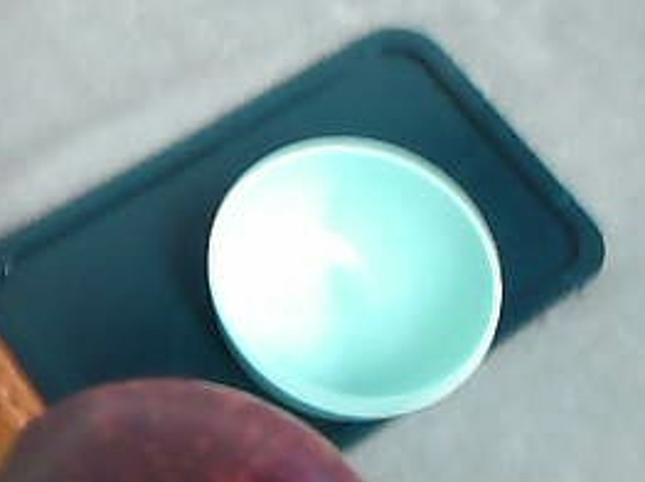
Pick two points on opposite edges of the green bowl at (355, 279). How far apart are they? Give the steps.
Physical size ≈ 12.3 cm
Edges: (355, 136), (355, 421)
Apparent size = 421 - 136 = 285 px
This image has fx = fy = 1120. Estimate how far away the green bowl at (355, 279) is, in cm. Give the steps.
Distance from the camera = focal length * physical size / apparent size = 1120 * 12.3 / 285 = 48.3 cm
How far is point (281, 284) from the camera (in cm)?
50.1
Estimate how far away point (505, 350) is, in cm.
51.4
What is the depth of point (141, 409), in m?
0.110
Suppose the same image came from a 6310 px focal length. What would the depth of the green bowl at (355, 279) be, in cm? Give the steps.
Distance from the camera = focal length * physical size / apparent size = 6310 * 12.3 / 285 = 272.3 cm
